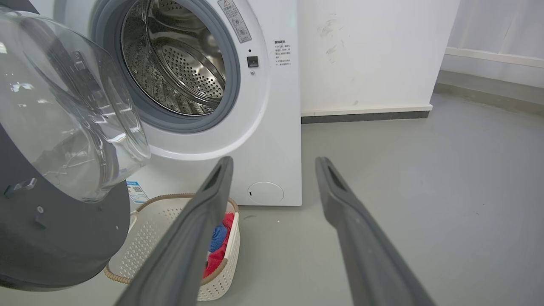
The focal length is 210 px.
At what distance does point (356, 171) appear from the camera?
2.716 feet

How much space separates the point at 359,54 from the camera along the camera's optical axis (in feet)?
3.062

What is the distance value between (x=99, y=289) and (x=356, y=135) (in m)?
1.109

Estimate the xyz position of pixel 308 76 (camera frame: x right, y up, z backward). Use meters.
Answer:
(0.189, 0.359, -1.017)

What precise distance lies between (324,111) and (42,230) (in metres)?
1.087

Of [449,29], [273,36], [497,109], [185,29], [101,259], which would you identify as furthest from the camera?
[497,109]

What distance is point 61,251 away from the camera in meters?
0.205

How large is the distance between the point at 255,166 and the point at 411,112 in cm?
94.0

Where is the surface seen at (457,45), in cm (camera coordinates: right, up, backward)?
(120.1, 67.3, -129.0)

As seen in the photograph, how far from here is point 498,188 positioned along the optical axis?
2.220 ft

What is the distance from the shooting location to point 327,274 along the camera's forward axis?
53.7 centimetres

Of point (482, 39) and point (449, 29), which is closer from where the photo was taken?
point (449, 29)

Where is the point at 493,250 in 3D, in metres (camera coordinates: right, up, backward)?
(0.601, -0.267, -0.528)

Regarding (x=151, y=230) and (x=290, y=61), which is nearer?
(x=290, y=61)

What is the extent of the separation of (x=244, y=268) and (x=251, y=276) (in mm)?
30

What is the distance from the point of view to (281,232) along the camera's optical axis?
65.0 cm

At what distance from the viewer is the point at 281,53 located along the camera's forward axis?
40.8cm

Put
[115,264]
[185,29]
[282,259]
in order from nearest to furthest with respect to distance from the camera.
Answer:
[115,264] → [282,259] → [185,29]

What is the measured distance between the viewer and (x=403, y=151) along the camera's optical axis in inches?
35.15

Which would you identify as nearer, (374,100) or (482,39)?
(374,100)

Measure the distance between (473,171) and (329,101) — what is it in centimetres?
64.7

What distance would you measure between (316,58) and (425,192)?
0.700 m

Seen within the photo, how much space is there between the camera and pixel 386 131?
1.021m
